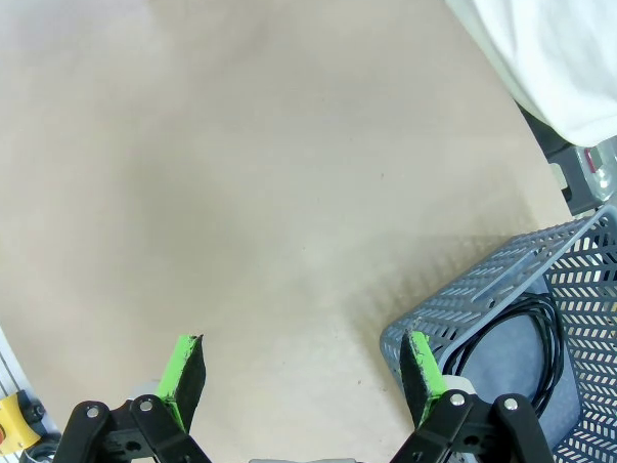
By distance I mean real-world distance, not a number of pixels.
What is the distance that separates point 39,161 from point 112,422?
0.307 meters

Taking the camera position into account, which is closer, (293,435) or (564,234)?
(564,234)

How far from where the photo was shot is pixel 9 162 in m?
0.273

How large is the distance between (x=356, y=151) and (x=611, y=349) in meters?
0.344

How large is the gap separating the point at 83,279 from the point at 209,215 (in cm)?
12.7

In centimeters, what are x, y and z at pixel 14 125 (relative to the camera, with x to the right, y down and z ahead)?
(-29.5, -10.9, 27.7)

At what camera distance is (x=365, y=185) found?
32.9 centimetres

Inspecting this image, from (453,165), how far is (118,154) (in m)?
0.319

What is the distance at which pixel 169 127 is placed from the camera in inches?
11.98

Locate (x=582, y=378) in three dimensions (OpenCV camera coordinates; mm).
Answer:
(337, 177, 337)

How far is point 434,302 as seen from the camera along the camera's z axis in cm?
30.6

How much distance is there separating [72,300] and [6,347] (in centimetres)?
25.7

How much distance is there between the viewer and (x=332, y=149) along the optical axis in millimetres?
327

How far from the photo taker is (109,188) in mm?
291

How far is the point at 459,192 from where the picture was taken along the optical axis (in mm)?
345

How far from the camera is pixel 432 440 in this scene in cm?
7.4

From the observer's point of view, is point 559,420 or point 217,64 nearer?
point 217,64

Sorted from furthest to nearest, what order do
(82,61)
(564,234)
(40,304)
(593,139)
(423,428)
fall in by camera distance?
(593,139) → (82,61) → (40,304) → (564,234) → (423,428)

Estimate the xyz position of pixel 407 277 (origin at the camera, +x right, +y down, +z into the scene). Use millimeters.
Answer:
(91, 41, 328)

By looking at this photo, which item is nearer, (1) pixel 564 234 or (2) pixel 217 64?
(1) pixel 564 234

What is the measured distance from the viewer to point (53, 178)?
282 mm

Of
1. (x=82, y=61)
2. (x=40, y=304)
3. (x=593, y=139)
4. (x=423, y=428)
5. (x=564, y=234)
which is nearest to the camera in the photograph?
(x=423, y=428)

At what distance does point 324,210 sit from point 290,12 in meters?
0.209
